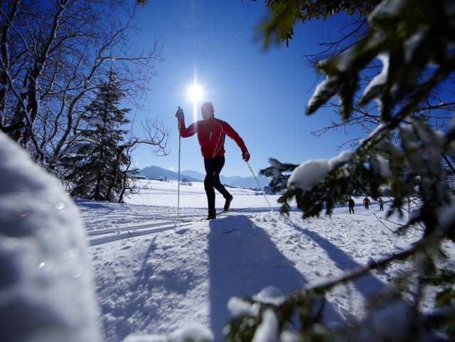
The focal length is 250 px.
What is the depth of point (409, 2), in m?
0.866
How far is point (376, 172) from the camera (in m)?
1.091
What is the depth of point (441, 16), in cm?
82.5
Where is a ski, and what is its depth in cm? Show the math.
Position in the image: (228, 211)
Edge pixels: (201, 220), (250, 206)
Size in the image = sqrt((250 - 201)**2 + (220 - 206)**2) = 51 px
Physical size ~ 67.3 cm
Distance from the camera = focal length * physical size / size in the image = 250 * 67.3 / 51 = 329.9 cm
